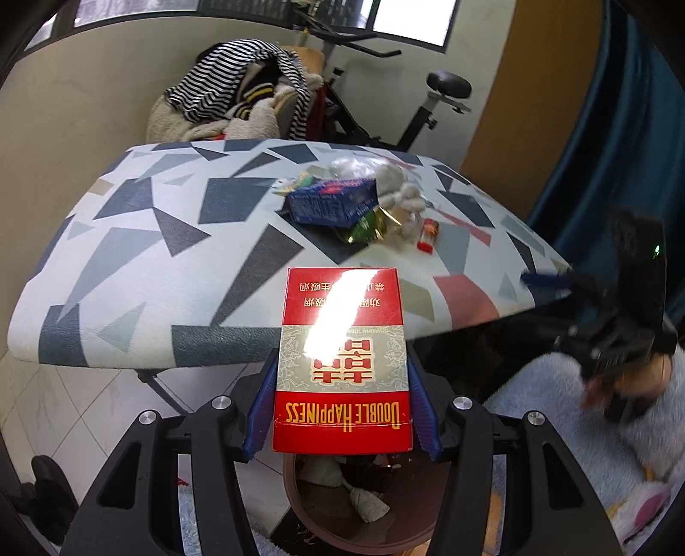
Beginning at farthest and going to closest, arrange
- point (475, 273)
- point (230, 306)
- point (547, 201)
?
point (547, 201), point (475, 273), point (230, 306)

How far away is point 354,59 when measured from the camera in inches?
43.01

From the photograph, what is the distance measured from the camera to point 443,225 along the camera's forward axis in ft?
1.32

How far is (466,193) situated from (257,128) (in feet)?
2.00

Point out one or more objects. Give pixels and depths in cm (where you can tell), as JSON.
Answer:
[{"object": "patterned table", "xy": [150, 257], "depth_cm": 23.4}, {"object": "blue curtain", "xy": [621, 150]}, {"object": "small red wrapper", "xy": [428, 233], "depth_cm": 35.2}, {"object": "exercise bike", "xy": [428, 107], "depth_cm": 90.7}, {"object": "blue box", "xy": [332, 205], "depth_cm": 27.7}, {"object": "red Double Happiness cigarette pack", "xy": [343, 359], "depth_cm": 10.5}]

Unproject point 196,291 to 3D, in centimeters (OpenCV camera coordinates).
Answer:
(-13.4, 0.7, 21.9)

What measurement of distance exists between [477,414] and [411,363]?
3.8 centimetres

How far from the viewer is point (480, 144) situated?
0.67 meters

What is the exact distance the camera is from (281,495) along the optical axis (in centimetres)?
45.1

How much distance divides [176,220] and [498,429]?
368 millimetres

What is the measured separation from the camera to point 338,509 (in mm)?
376

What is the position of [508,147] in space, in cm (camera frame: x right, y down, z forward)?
(52.9, -43.0, 62.2)

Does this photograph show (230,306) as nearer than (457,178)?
Yes

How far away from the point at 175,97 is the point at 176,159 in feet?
1.71

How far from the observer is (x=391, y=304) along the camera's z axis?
120mm

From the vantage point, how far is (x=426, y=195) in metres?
0.48

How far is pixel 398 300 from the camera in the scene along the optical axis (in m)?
0.12

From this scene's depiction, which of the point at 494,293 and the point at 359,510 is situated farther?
the point at 359,510
